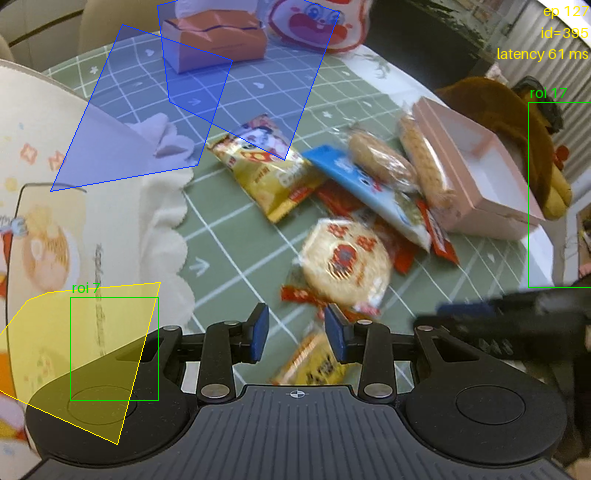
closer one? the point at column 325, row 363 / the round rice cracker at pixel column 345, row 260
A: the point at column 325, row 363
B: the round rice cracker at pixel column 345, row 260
A: the point at column 325, row 363
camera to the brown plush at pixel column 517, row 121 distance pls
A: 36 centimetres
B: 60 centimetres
B: 60 centimetres
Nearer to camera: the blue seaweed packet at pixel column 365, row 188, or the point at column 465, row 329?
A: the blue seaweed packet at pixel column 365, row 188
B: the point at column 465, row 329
B: the point at column 465, row 329
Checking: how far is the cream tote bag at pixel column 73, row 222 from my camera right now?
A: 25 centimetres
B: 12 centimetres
B: 12 centimetres
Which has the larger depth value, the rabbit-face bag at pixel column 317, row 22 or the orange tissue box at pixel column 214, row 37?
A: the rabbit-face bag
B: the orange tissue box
A: the rabbit-face bag
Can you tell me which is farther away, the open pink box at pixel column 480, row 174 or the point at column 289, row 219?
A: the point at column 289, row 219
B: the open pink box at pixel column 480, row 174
B: the open pink box at pixel column 480, row 174
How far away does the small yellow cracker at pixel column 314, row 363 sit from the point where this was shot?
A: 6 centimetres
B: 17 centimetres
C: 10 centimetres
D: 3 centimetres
B: 17 centimetres
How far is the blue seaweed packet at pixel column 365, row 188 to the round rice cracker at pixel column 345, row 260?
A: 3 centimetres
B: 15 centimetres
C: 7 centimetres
C: 7 centimetres
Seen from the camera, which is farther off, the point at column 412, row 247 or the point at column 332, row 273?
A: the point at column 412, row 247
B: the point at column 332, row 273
A: the point at column 412, row 247
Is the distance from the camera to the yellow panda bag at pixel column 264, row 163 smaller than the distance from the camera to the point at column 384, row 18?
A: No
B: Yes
B: Yes
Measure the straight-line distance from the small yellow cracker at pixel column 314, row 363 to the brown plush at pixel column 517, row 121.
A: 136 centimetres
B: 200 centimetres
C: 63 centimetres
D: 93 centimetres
D: 93 centimetres
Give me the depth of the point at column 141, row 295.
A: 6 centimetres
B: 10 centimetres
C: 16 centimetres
C: 16 centimetres
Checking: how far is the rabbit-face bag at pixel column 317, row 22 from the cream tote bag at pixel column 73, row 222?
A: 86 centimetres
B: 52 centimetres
B: 52 centimetres
